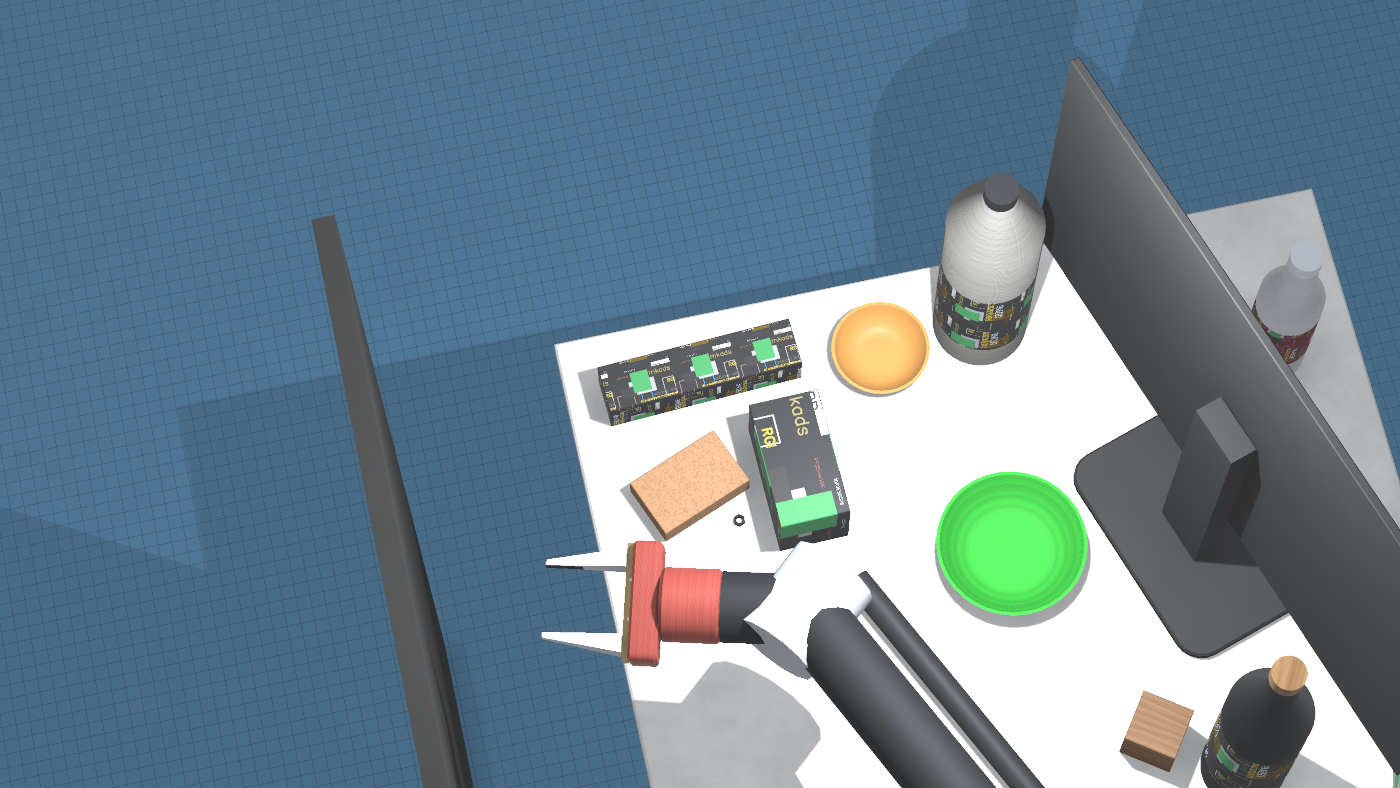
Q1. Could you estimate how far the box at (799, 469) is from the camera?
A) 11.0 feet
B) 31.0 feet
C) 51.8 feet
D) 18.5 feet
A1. A)

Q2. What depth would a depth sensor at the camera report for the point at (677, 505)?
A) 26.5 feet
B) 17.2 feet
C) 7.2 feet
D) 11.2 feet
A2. D)

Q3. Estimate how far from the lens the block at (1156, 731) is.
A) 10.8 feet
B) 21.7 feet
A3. A)

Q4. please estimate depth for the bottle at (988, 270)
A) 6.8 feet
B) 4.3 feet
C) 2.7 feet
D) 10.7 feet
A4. D)

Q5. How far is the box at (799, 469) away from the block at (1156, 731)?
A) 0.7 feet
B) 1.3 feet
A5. B)

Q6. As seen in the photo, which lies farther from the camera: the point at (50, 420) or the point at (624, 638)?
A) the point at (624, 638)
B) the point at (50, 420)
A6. B)

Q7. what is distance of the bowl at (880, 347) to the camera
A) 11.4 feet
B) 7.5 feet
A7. A)

